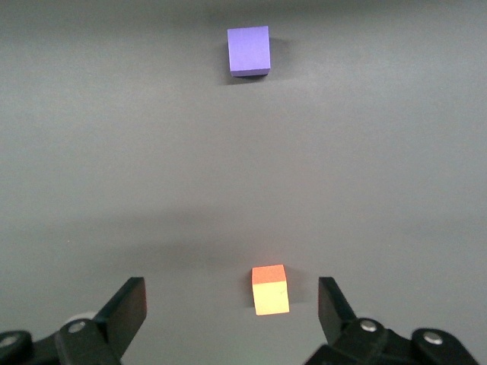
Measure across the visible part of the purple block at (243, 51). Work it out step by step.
True span ≈ 6.0 cm
Opposite edges: (229, 52), (269, 50)
Apparent span = √((269 − 229)² + (52 − 50)²) = 40 px
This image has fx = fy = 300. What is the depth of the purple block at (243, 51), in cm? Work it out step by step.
Depth = focal length × true span ÷ apparent span = 300 × 6.0 ÷ 40 = 45.0 cm
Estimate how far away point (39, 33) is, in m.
0.485
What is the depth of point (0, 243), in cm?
56.4
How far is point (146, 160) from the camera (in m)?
0.526
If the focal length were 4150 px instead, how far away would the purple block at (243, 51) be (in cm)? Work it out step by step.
Depth = focal length × true span ÷ apparent span = 4150 × 6.0 ÷ 40 = 622.5 cm
